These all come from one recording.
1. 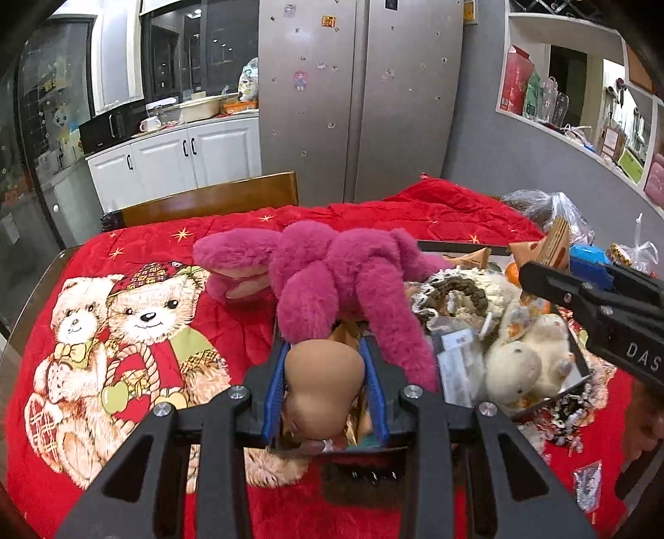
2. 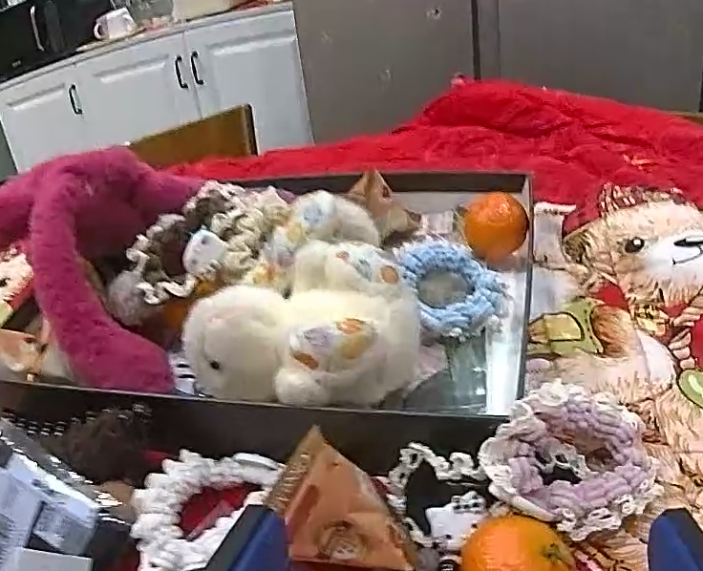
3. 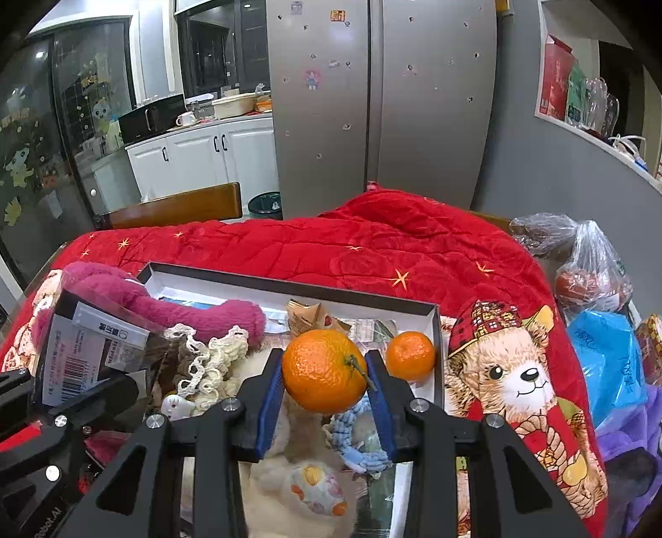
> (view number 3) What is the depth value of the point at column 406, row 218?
332 millimetres
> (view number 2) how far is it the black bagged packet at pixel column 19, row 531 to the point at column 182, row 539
71 millimetres
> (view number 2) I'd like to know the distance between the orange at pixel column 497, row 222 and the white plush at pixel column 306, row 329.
149 millimetres
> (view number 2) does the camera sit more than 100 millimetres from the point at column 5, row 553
Yes
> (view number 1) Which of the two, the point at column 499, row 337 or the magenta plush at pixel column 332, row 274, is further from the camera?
The point at column 499, row 337
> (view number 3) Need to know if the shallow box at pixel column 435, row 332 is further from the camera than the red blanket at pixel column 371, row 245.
No
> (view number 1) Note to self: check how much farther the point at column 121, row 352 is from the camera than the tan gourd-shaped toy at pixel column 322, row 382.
104 millimetres
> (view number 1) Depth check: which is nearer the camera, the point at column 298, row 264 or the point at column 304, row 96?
The point at column 298, row 264
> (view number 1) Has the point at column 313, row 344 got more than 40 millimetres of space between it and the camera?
Yes
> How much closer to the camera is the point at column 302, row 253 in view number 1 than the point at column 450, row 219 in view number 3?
191 millimetres
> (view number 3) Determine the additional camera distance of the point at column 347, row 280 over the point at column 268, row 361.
173 millimetres
